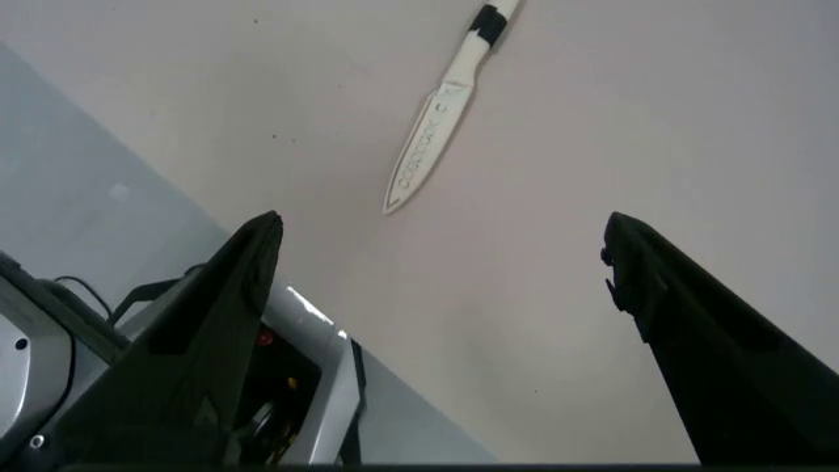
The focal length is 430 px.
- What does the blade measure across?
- About 26 millimeters
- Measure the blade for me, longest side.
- About 104 millimeters
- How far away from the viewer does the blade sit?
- About 306 millimeters
